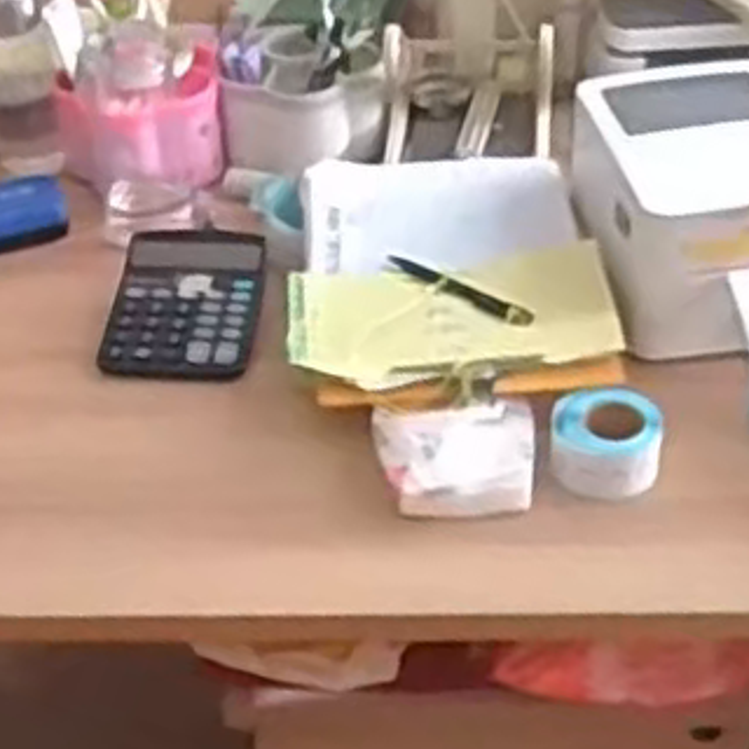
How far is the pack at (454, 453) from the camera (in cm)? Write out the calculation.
Opposite edges: (374, 451), (536, 451)
True size ≈ 11.0 cm
Size in pixels = 536 - 374 = 162 px
Focal length ≈ 1440 px
Distance = focal length * true size / size in pixels = 1440 * 11.0 / 162 = 97.8 cm
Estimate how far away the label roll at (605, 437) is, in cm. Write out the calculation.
Opposite edges: (548, 442), (663, 442)
True size ≈ 7.9 cm
Size in pixels = 663 - 548 = 115 px
Distance = focal length * true size / size in pixels = 1440 * 7.9 / 115 = 98.9 cm
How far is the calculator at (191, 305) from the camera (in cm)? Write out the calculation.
Opposite edges: (110, 306), (263, 306)
True size ≈ 12.2 cm
Size in pixels = 263 - 110 = 153 px
Distance = focal length * true size / size in pixels = 1440 * 12.2 / 153 = 114.8 cm
